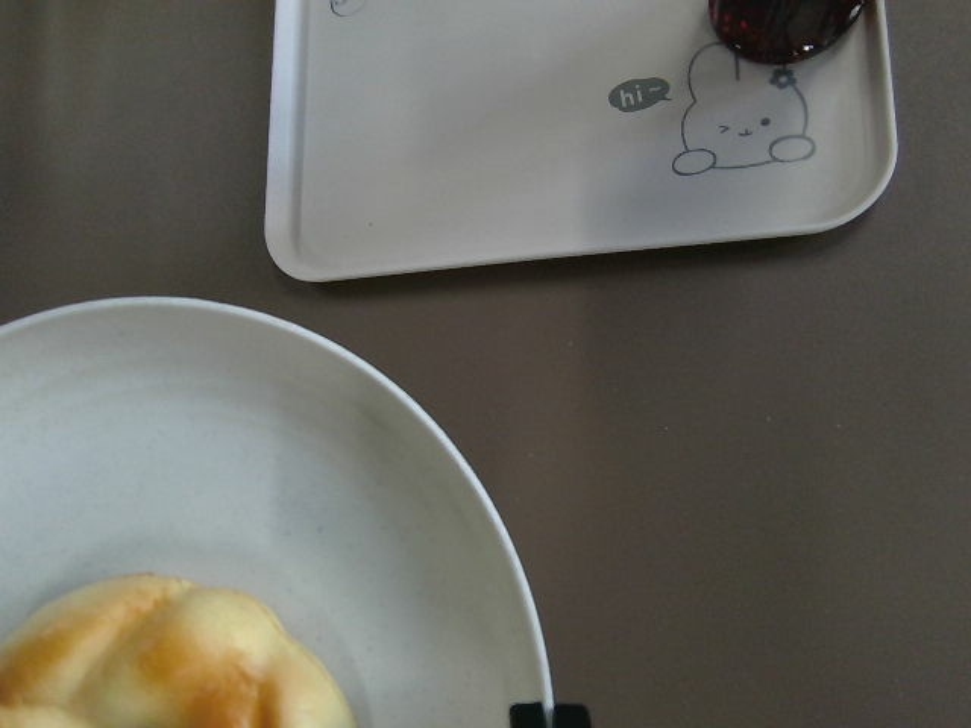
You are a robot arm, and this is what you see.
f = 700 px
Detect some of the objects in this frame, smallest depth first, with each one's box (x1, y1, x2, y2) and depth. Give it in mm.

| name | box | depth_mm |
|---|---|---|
| bread bun | [0, 575, 355, 728] | 166 |
| white rectangular tray | [266, 0, 897, 281] | 371 |

